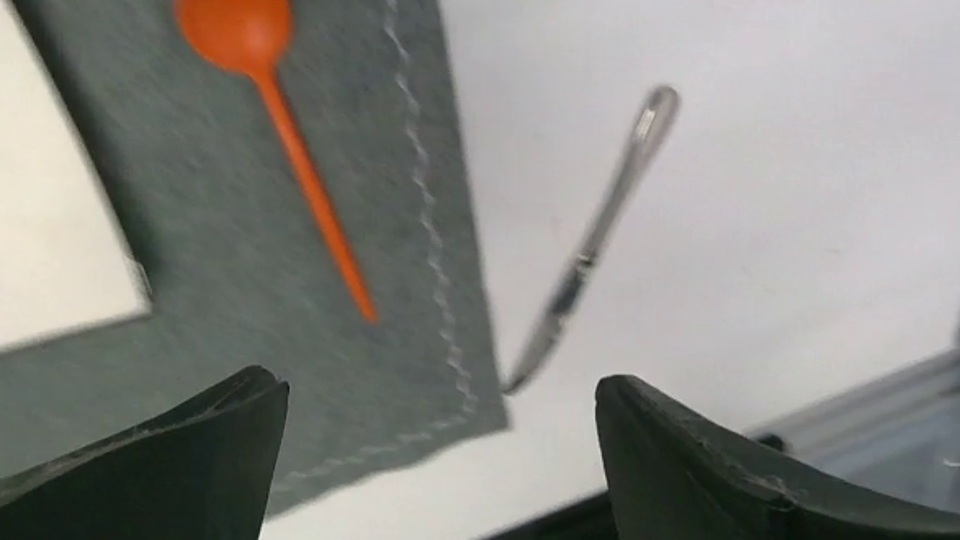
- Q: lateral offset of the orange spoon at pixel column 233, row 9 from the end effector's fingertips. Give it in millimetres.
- 81 millimetres to the left
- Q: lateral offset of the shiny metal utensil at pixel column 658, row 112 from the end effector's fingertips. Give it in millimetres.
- 108 millimetres to the right
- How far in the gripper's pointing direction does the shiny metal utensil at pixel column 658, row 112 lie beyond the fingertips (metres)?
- roughly 0.200 metres
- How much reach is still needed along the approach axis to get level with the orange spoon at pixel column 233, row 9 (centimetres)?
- roughly 16.1 centimetres
